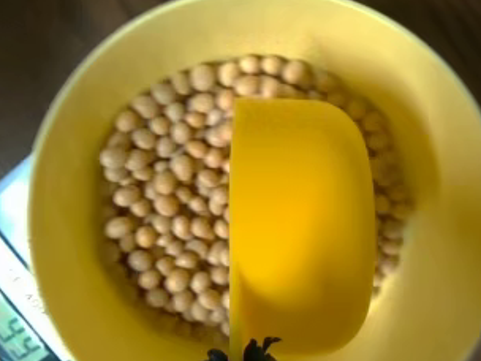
the yellow scoop at [301, 187] major axis length = 6 centimeters.
the yellow scoop at [301, 187] distance from lens = 12 centimeters.
